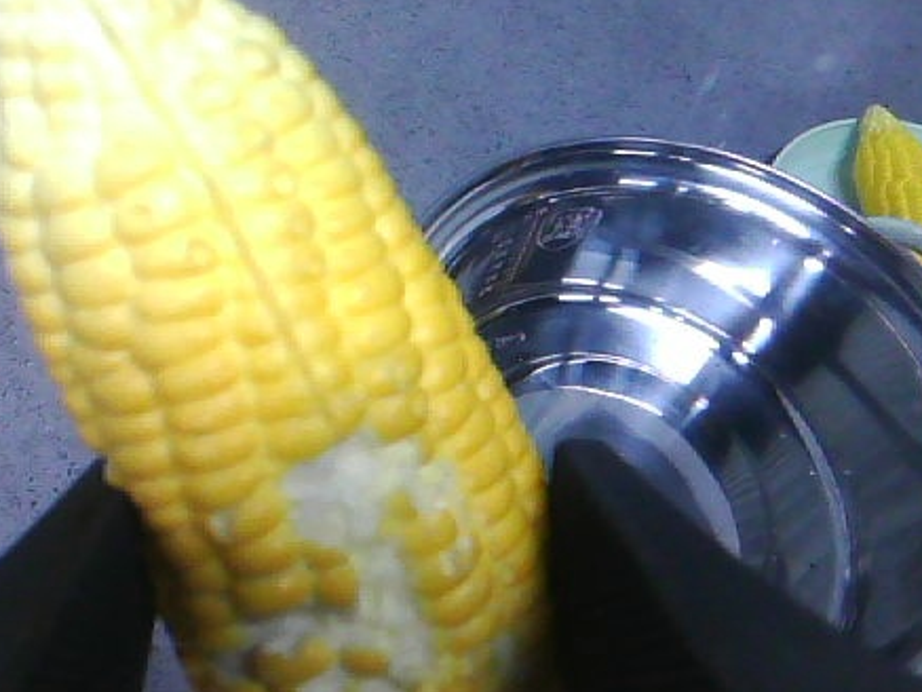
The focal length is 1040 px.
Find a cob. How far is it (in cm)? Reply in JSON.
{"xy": [252, 325], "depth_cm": 9.4}
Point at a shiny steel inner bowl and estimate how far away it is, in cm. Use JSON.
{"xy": [678, 304], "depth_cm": 46.2}
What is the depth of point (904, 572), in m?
0.366
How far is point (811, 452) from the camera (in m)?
0.430
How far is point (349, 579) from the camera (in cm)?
9.7
